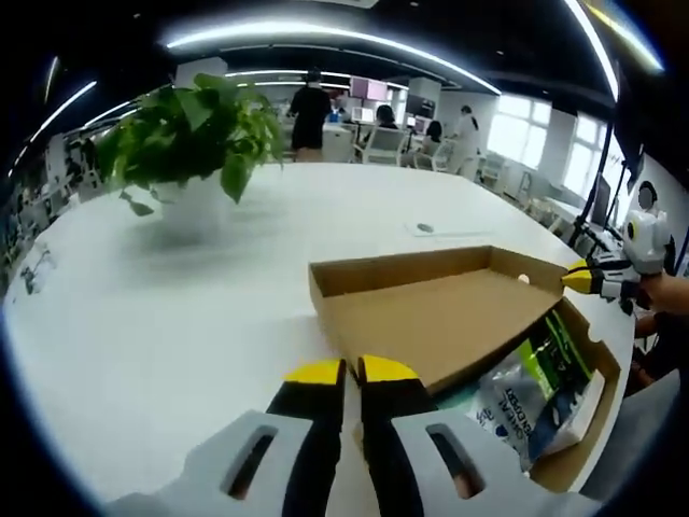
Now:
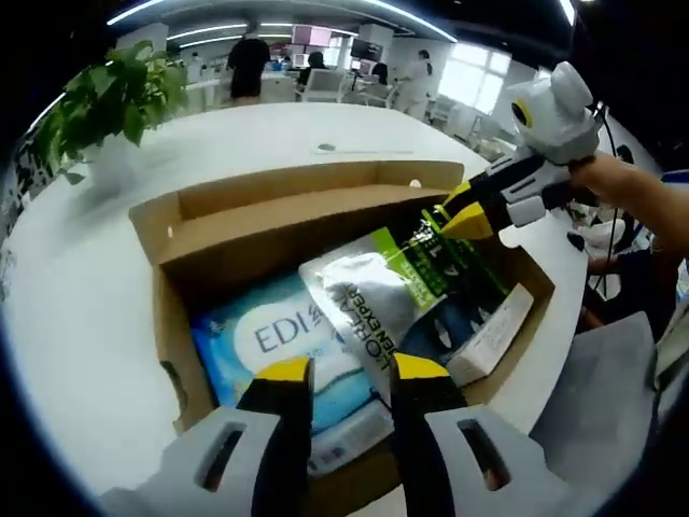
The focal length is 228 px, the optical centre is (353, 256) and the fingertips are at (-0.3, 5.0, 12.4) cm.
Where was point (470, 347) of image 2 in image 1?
[573, 423]
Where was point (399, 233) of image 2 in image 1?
[535, 343]
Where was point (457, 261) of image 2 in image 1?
[564, 358]
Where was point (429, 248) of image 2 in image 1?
[550, 350]
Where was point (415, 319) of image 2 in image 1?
[542, 408]
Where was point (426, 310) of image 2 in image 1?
[548, 400]
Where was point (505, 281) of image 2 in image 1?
[590, 368]
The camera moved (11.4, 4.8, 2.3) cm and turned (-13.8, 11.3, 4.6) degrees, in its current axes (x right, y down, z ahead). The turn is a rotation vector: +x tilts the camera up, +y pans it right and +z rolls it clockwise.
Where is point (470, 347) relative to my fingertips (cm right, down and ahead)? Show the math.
In image 1: (573, 423)
Lens distortion: too large to triangulate
Depth ~ 13.2 cm
Right of the camera ~ 8.1 cm
Down from the camera ~ 6.2 cm
Offset = (right, down, depth) - fingertips = (8.1, 6.2, 13.2) - (-0.3, 5.0, 12.4) = (8.4, 1.2, 0.8) cm
Between the fingers? no
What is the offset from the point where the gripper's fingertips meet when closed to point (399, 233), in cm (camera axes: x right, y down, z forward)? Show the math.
In image 1: (535, 343)
Lens distortion: too large to triangulate
Depth ~ 19.2 cm
Right of the camera = (x - centre x) * depth / focal length = (399 - 353) * 19.2 / 228 = 3.9 cm
Down from the camera = (y - centre y) * depth / focal length = (233 - 256) * 19.2 / 228 = -1.9 cm
Offset = (right, down, depth) - fingertips = (3.9, -1.9, 19.2) - (-0.3, 5.0, 12.4) = (4.2, -6.9, 6.8) cm
Between the fingers? no
